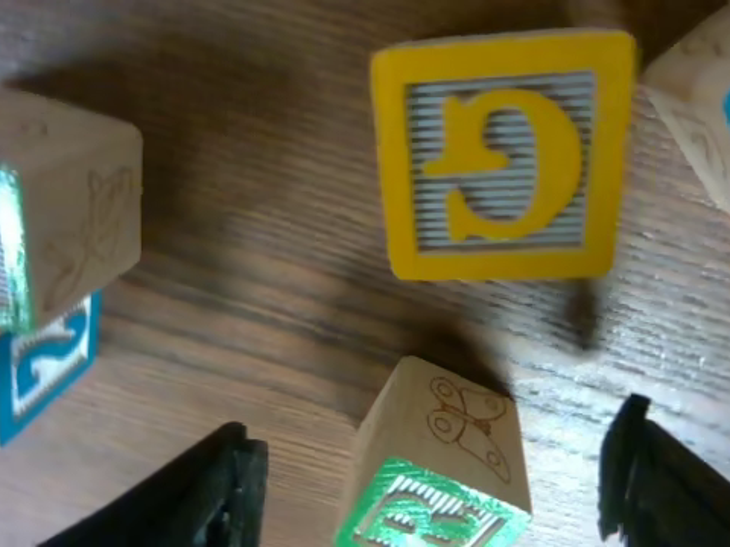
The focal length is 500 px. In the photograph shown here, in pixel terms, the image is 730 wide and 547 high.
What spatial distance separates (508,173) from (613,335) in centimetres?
6.0

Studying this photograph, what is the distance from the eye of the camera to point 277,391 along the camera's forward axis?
125mm

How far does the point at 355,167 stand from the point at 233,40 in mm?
31

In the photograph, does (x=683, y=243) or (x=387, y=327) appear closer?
(x=683, y=243)

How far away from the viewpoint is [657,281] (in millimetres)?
95

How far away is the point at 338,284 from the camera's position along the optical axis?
109 millimetres

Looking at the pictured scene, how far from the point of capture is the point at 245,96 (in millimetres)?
94

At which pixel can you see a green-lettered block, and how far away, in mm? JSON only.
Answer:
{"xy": [435, 471], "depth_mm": 89}

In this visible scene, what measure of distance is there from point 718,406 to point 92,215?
0.135m

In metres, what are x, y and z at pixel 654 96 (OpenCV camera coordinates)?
(0.048, -0.029, 0.077)

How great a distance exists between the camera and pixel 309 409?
126 mm

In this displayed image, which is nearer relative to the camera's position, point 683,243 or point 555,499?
point 683,243

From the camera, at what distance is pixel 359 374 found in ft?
0.389

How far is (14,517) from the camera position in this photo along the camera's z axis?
0.169 meters

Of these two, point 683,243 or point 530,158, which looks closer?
point 530,158

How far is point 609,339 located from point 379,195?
58mm

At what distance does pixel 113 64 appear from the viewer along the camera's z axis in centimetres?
9.6

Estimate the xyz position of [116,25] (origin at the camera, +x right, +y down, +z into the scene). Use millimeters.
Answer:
(-45, -45, 93)
